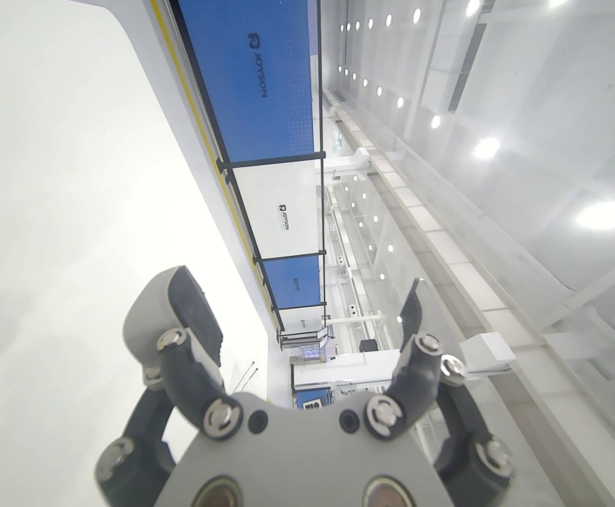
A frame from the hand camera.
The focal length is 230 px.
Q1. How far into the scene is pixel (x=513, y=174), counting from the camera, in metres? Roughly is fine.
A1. 2.72 metres.

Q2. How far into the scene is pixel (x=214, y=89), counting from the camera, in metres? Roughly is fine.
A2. 1.83 metres.

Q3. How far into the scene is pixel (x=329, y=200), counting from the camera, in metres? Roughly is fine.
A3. 6.71 metres.

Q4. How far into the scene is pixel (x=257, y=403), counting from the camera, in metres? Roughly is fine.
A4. 0.06 metres.

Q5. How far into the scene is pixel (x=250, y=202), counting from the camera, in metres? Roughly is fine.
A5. 2.31 metres.

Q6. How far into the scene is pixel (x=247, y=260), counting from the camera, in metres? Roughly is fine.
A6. 2.64 metres.

